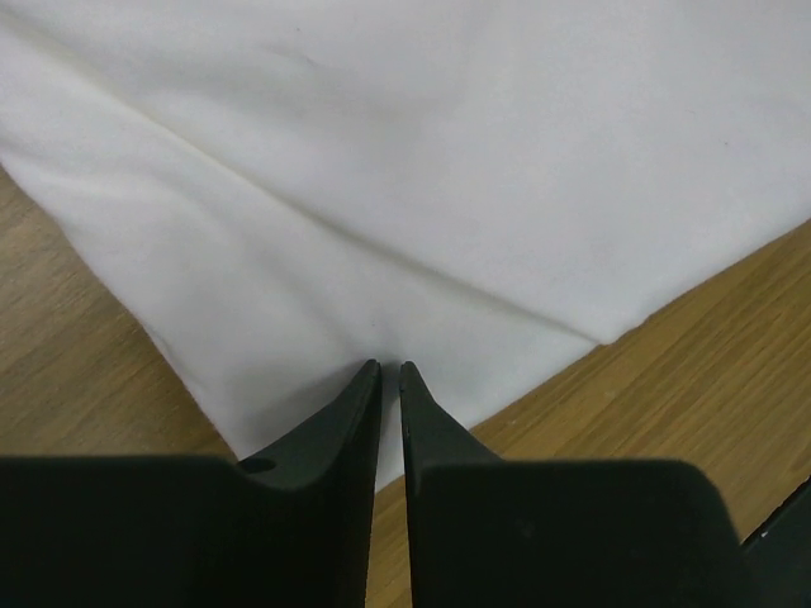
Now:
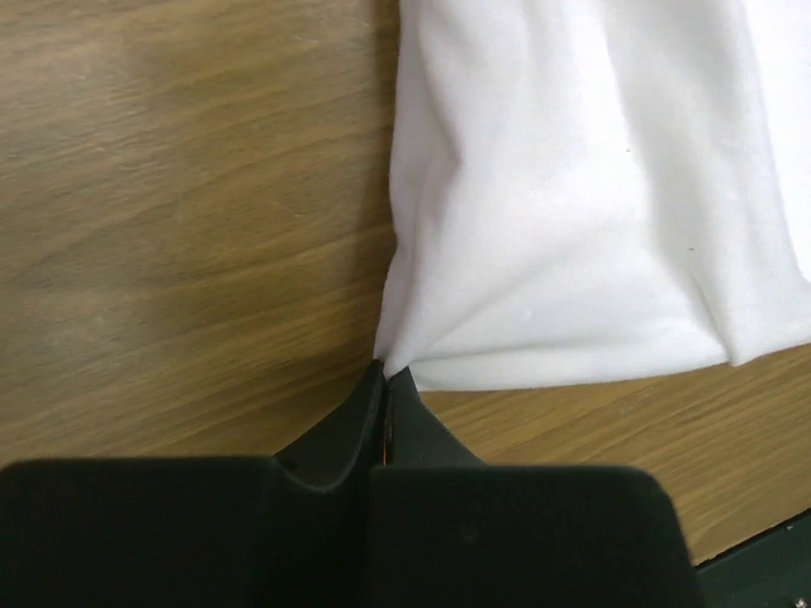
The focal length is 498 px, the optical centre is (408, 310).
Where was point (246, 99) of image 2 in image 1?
out of view
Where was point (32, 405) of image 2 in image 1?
out of view
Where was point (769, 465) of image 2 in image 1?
hidden
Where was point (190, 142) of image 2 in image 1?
out of view
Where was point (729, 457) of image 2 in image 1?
hidden
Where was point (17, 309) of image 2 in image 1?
out of view
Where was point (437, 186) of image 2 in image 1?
hidden
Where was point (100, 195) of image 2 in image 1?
out of view
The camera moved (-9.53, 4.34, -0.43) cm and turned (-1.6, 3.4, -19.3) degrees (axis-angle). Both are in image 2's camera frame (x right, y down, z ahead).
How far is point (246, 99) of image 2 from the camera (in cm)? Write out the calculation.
In image 1: out of view, so can't triangulate
Depth ≈ 11.4 cm
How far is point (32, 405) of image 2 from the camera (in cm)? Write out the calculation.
In image 1: out of view, so can't triangulate
Depth ≈ 12.6 cm
